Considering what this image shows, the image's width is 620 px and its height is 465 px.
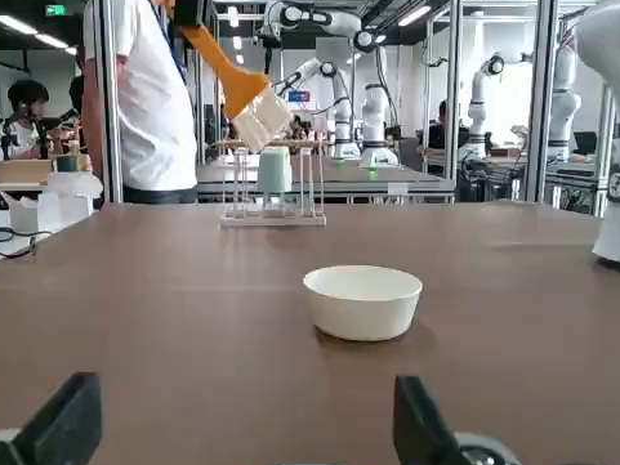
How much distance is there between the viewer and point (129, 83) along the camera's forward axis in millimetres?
1426

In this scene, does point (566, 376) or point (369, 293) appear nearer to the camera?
point (566, 376)

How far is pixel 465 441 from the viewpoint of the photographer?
11.1 centimetres

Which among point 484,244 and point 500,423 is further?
point 484,244

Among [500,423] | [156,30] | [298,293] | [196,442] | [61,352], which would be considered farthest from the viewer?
[156,30]

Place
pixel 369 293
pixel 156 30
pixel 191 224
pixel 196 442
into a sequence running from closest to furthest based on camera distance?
pixel 196 442
pixel 369 293
pixel 191 224
pixel 156 30

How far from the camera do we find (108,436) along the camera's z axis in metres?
0.325

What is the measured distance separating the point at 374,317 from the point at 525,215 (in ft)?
2.795

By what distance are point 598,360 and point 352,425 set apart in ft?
0.816

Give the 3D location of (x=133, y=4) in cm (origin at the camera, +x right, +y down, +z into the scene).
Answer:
(-51.3, -66.4, 139.7)

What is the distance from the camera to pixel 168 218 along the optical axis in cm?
116.3

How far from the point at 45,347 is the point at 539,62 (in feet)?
4.617

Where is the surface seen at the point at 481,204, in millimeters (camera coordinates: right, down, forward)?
(460, -77, 1379)

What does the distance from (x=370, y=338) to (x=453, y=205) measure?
0.951m

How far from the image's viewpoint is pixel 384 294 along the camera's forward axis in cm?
53.4

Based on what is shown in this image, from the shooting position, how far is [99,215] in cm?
118.2

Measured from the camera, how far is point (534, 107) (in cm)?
143.9

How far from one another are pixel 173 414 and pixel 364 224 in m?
0.768

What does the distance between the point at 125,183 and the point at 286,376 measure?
1.225m

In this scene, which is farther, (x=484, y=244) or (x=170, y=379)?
(x=484, y=244)

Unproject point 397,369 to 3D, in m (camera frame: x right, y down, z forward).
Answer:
(0.073, 0.115, 0.428)

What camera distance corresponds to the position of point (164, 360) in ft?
1.425

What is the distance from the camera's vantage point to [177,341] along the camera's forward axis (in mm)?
472
